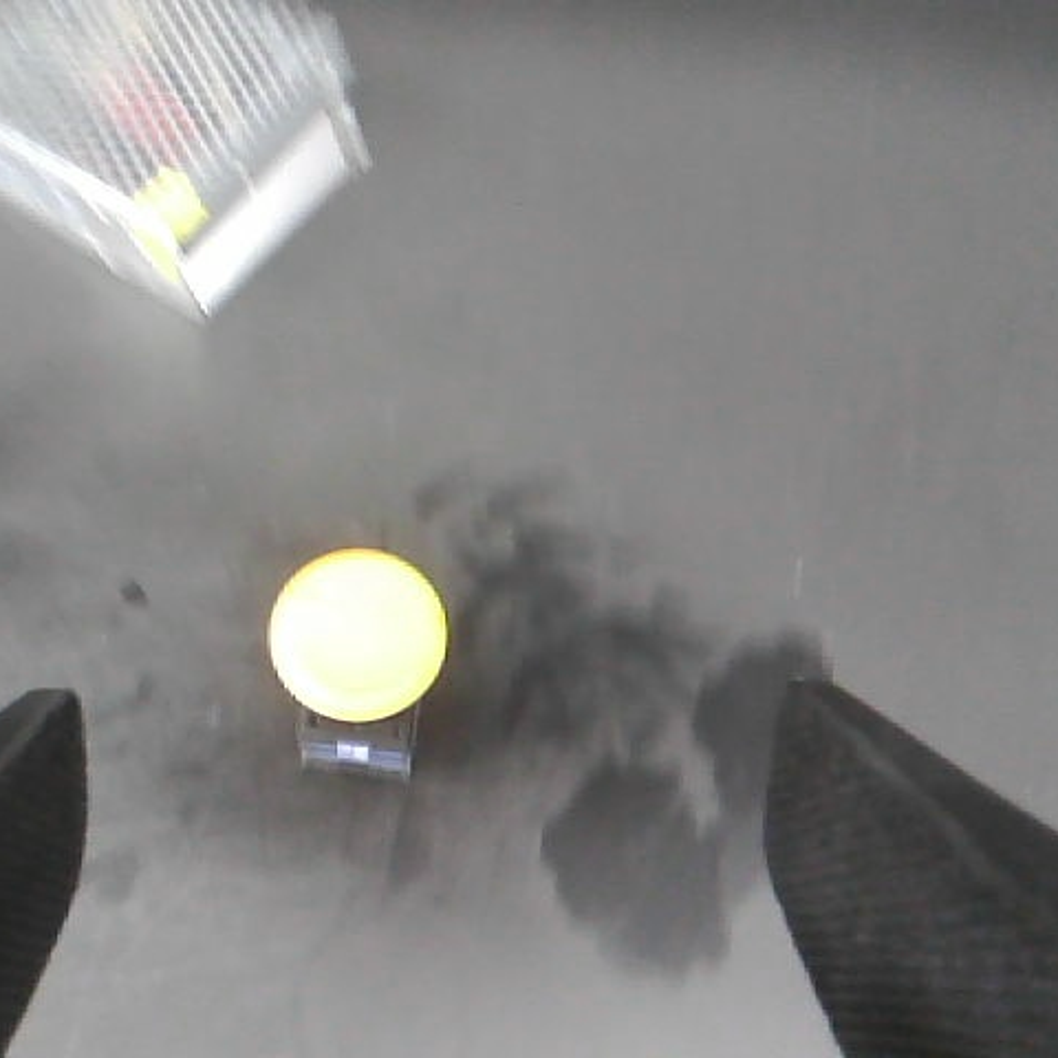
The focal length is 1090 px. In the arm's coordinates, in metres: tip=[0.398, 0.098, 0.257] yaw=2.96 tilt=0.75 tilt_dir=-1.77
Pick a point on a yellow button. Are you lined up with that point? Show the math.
Yellow button: at (358, 629)
Spot straight below the gripper: (395, 867)
Error right in the picture ≈ -0.010 m
Error up in the picture ≈ 0.046 m
Picture right, in the arm's axes = (cos(yaw), sin(yaw)) = (cos(2.96), sin(2.96)) = (-0.984, 0.181)
Picture up, in the arm's axes = (-sin(yaw), cos(yaw)) = (-0.181, -0.984)
Move = error right × picture right + error up × picture up = -0.010 × (-0.984, 0.181) + 0.046 × (-0.181, -0.984) = (0.002, -0.047) m
Goal = tip + move = (0.398, 0.098) + (0.002, -0.047) = (0.400, 0.051) m
Length of the move = √(0.002² + (-0.047)²) = 0.047 m
Lined up (within 0.02 m)? 0.047 ≥ 0.02, so no
